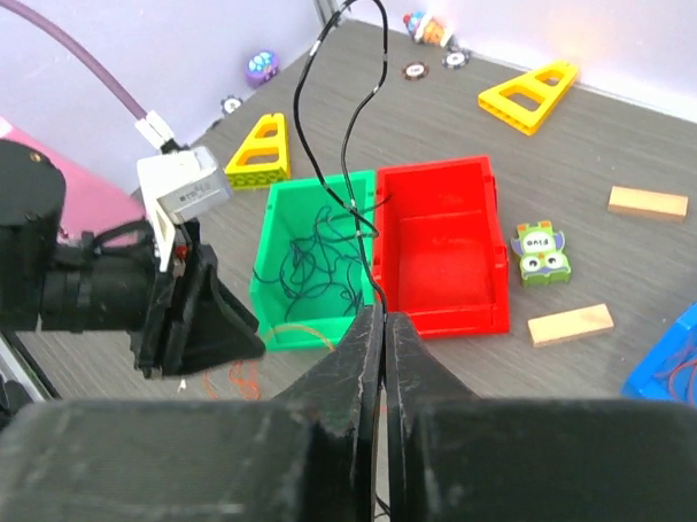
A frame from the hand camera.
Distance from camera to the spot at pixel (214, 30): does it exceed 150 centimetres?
No
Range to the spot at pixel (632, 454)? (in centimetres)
3.1
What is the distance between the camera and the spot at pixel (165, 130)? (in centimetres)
32.5
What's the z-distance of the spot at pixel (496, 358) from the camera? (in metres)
0.464
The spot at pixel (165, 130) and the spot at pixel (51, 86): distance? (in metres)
0.479
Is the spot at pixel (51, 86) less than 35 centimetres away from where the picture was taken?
No
